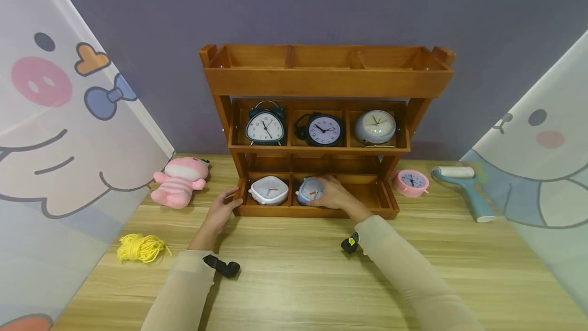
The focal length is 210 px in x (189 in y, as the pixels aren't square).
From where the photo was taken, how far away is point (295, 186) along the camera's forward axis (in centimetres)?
64.0

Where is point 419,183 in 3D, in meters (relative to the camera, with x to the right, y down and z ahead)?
(0.366, 0.059, 0.613)

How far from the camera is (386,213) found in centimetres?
53.7

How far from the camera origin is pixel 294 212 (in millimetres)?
541

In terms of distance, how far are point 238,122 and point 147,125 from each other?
331mm

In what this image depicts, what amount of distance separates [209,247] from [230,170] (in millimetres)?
297

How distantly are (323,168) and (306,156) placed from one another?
81mm

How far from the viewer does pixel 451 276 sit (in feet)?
1.465

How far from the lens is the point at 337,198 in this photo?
47.2 centimetres

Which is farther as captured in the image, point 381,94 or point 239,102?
point 239,102

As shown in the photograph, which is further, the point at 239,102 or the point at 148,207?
the point at 148,207

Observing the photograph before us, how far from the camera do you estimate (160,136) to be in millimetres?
672

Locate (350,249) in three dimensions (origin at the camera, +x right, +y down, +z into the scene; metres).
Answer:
(0.125, 0.204, 0.463)

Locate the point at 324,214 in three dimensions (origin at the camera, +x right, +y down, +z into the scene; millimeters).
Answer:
(79, 141, 549)

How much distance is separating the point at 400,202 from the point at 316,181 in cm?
24.8

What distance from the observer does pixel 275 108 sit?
47.4cm

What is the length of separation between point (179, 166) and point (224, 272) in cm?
35.0

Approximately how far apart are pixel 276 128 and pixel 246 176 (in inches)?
8.28

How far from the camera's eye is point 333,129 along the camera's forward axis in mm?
484

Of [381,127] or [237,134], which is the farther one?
[237,134]

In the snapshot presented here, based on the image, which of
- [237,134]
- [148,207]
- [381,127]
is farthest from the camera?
[148,207]

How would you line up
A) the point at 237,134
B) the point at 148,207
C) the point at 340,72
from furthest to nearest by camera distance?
the point at 148,207 > the point at 237,134 > the point at 340,72

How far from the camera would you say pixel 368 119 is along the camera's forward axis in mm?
470
